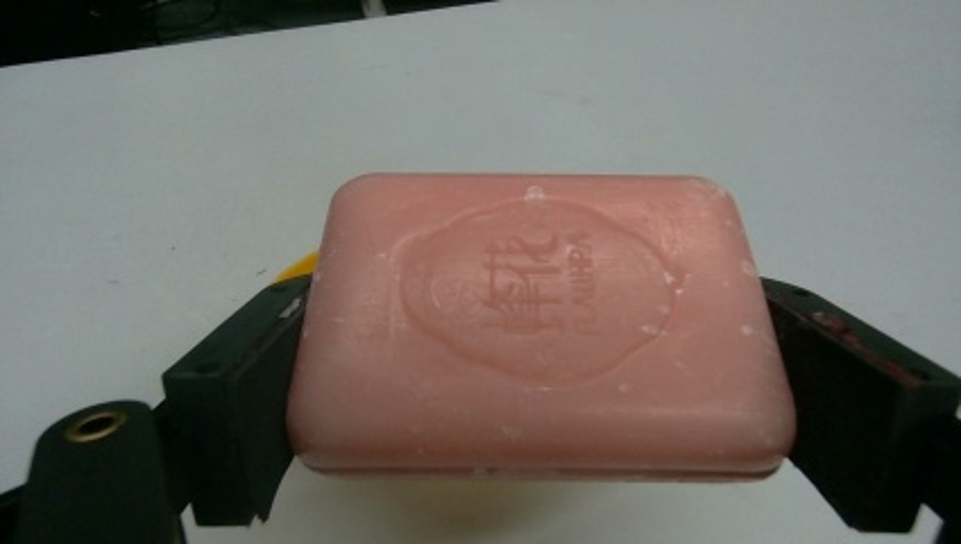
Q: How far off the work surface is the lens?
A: 7.4 inches
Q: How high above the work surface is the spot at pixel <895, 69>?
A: 0.0 inches
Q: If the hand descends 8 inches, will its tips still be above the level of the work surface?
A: no
